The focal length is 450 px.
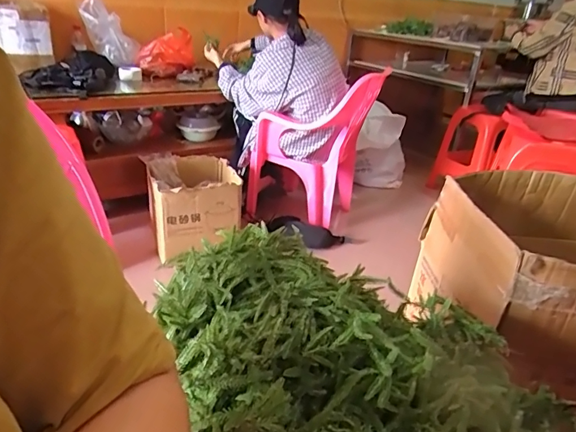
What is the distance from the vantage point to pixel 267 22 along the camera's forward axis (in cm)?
164.1

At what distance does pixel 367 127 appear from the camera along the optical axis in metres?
2.233

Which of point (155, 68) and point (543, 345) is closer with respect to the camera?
point (543, 345)

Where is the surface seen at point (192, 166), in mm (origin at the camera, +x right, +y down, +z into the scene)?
(-370, -192, 1734)

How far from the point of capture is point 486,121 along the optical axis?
6.960 ft

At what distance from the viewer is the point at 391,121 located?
7.596ft

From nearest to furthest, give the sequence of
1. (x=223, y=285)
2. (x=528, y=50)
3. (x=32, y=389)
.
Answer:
(x=32, y=389) < (x=223, y=285) < (x=528, y=50)

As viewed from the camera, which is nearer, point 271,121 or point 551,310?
point 551,310

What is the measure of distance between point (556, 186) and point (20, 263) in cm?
140.3

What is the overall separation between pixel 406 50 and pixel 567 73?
886 millimetres

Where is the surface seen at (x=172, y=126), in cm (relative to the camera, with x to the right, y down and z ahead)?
(-52.4, -40.5, 203.6)

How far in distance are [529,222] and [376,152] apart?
0.942 m

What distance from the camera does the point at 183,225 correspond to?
154.0 centimetres

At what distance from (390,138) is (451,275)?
4.350 ft

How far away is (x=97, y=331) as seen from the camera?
8.72 inches

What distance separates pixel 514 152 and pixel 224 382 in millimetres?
1295

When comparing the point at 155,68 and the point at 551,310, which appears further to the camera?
the point at 155,68

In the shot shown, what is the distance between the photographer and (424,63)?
254.1 cm

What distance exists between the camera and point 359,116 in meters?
1.691

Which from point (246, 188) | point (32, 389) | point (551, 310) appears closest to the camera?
point (32, 389)

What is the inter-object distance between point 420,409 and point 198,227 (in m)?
1.121

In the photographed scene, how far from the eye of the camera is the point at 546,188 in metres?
1.290

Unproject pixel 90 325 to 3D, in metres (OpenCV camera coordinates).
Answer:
(-0.096, 0.053, 0.217)
